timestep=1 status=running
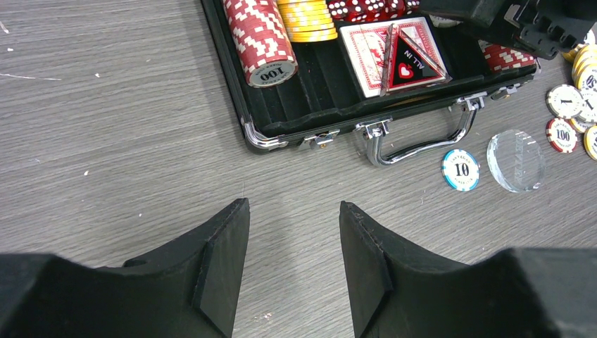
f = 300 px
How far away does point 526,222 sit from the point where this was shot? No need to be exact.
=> 29 centimeters
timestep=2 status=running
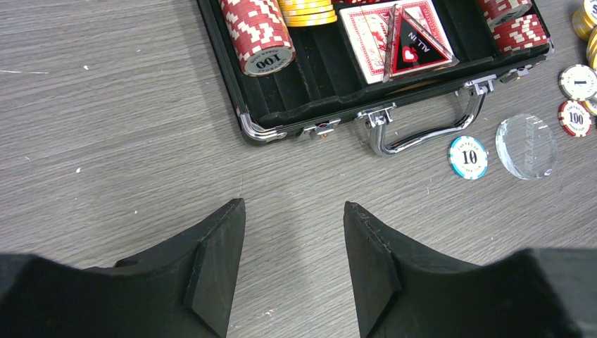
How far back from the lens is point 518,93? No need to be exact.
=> 30 centimeters
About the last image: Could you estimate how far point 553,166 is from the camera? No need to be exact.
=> 29 centimeters
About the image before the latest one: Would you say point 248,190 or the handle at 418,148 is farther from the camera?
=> the handle at 418,148
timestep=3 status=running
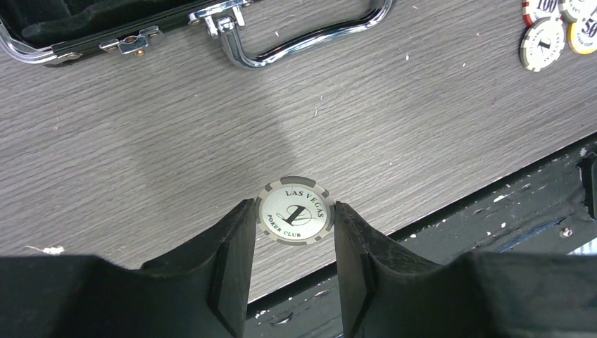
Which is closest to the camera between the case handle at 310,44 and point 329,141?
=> the case handle at 310,44
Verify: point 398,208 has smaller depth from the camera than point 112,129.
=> no
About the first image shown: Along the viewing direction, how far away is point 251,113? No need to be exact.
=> 21 centimeters
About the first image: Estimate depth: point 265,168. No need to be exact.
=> 24 centimeters
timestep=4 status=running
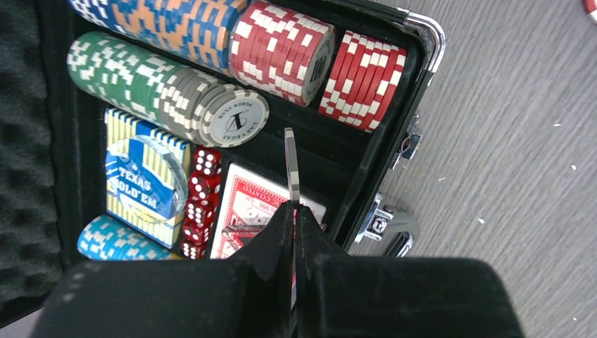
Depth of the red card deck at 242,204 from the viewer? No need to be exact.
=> 19 centimeters
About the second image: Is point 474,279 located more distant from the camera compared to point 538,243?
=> no
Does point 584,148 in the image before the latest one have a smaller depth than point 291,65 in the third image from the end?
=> no
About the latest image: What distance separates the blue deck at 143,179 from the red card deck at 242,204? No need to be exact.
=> 7 centimeters
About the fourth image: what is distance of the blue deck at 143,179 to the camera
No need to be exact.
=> 21 centimeters
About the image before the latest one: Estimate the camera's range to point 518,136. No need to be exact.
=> 26 centimeters
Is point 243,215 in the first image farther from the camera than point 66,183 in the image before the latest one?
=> no
